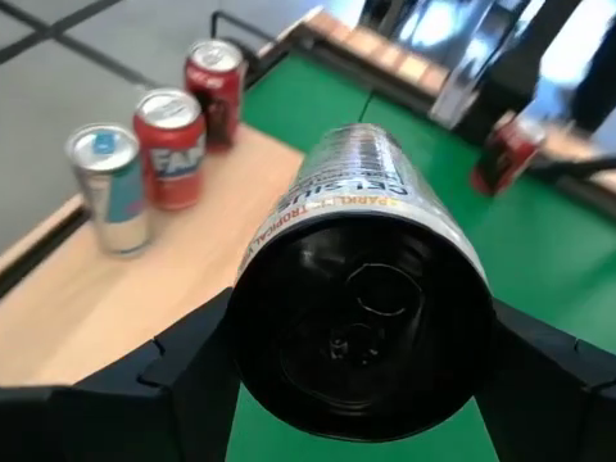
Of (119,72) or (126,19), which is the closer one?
(119,72)

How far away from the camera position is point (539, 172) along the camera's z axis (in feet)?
2.388

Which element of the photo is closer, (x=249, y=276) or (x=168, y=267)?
(x=249, y=276)

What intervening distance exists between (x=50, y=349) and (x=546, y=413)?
391 millimetres

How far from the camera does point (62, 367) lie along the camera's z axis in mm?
346

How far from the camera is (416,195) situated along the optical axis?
3.55 inches

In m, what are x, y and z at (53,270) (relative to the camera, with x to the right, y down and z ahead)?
(-0.243, 0.037, 0.396)

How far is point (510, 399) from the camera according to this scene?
3.13 inches

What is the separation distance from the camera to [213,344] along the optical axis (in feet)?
0.254

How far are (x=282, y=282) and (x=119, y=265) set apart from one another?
377 millimetres

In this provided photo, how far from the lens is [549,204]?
27.70 inches

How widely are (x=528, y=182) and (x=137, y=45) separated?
1.970m

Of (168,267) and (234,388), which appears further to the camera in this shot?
(168,267)

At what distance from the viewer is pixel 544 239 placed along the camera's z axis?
649 millimetres

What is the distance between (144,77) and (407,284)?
209.9 centimetres

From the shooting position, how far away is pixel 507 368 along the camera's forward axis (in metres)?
0.080

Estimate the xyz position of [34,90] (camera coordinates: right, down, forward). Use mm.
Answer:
(-1125, -577, 1710)

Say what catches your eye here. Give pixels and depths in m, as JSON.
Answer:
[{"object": "wooden shelf", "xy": [118, 308], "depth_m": 0.388}]
